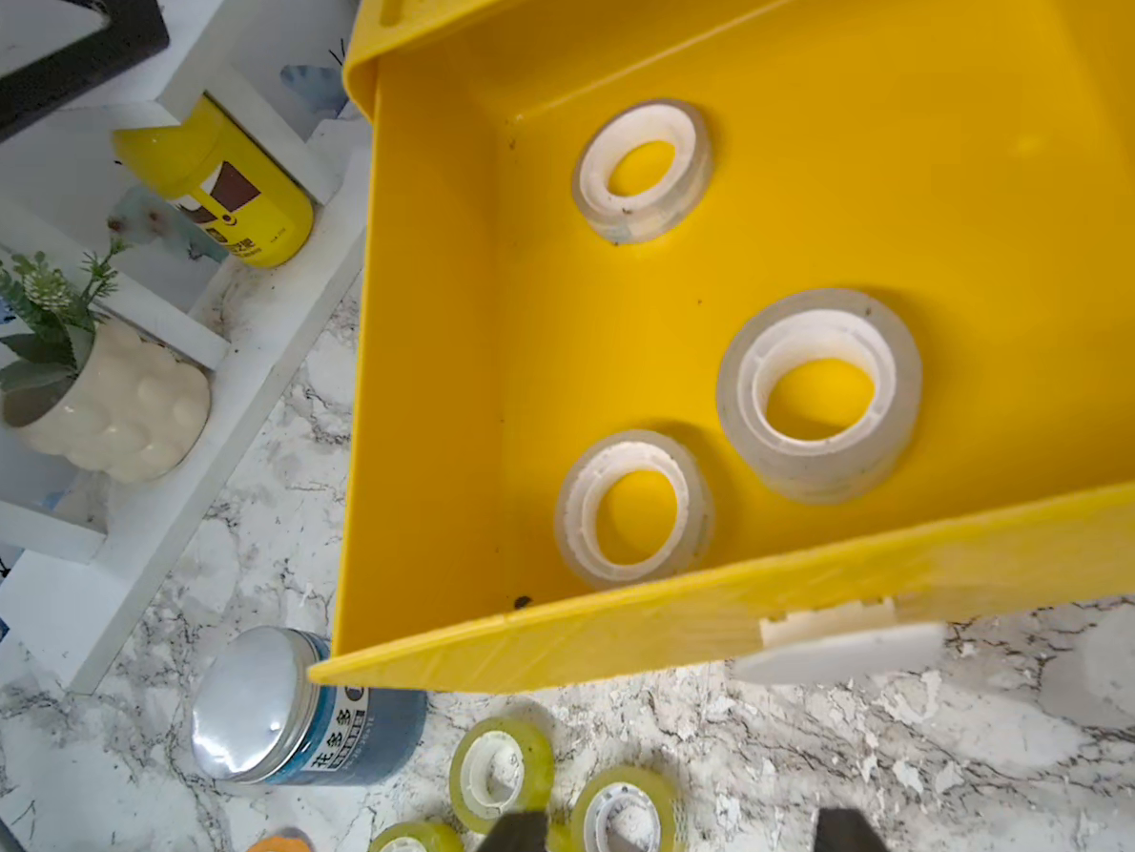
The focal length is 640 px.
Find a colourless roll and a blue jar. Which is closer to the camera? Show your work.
Colourless roll: at (824, 322), depth ≈ 15.4 cm
Blue jar: at (290, 733), depth ≈ 27.2 cm
Depths: 15.4 < 27.2
Closer: colourless roll
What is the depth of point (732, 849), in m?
0.27
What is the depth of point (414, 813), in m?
0.33
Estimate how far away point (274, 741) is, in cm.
26.9
